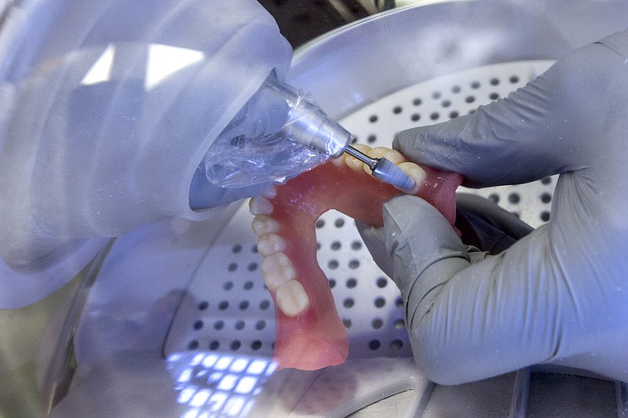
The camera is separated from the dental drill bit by 9 inches.
